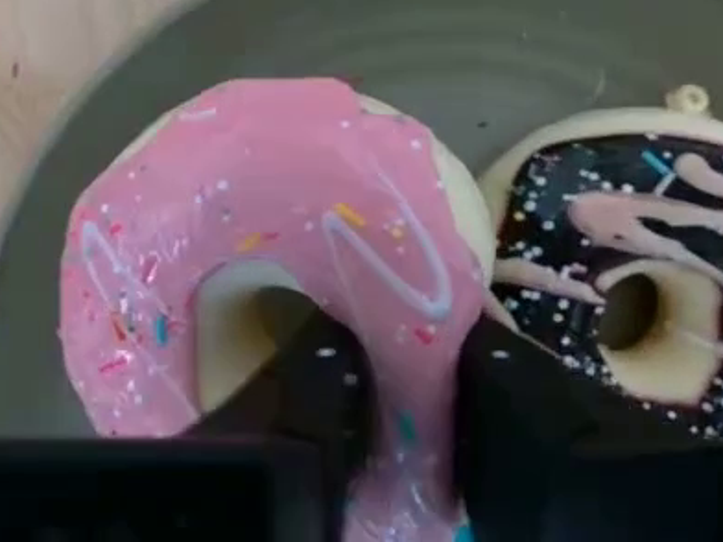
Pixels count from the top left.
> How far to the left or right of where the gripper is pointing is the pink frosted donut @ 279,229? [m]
Left by 0.019 metres.
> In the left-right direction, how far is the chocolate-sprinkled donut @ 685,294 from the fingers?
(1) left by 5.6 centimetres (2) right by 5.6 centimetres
2
